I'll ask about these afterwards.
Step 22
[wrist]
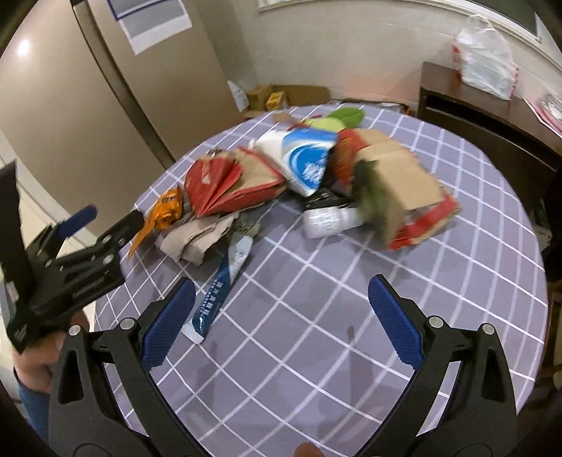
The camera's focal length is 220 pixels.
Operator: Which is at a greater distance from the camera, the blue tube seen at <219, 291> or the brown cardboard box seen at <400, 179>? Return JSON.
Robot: {"value": "blue tube"}
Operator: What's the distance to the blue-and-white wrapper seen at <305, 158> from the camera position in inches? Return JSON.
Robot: {"value_in": 7.5}
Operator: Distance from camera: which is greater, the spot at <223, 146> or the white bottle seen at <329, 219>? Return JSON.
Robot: {"value": "spot at <223, 146>"}
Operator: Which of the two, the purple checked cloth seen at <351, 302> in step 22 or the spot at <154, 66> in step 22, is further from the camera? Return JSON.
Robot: {"value": "spot at <154, 66> in step 22"}
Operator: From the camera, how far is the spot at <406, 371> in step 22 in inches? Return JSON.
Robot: {"value_in": 4.2}
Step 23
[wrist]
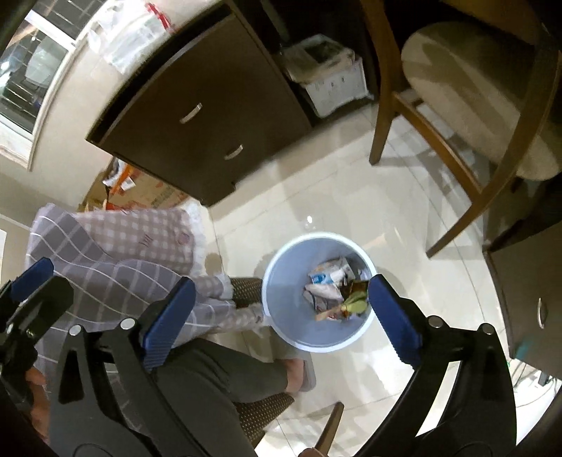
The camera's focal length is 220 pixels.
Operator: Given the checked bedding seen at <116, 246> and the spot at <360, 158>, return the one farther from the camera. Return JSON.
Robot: {"value": "spot at <360, 158>"}
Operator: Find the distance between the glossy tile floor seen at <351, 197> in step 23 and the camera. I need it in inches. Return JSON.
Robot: {"value_in": 27.5}
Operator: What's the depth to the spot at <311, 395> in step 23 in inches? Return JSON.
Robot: {"value_in": 21.1}
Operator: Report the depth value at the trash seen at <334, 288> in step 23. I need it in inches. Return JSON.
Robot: {"value_in": 21.3}
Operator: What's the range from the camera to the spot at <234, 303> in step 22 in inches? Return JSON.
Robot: {"value_in": 6.7}
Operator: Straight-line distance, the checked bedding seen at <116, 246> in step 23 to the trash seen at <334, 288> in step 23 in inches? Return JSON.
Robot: {"value_in": 20.0}
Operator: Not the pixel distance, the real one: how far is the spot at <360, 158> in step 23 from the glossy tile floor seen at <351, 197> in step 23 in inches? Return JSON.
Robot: {"value_in": 6.1}
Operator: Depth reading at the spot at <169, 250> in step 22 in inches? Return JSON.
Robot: {"value_in": 7.0}
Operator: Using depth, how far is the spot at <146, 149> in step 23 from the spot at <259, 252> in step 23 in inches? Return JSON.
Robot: {"value_in": 21.2}
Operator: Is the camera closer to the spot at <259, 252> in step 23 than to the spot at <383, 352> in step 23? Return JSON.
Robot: {"value": false}
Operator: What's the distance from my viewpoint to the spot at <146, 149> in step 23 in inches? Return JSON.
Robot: {"value_in": 22.8}
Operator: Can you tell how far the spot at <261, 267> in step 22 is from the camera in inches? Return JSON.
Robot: {"value_in": 7.3}
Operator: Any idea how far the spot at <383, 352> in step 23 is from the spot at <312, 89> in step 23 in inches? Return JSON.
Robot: {"value_in": 34.3}
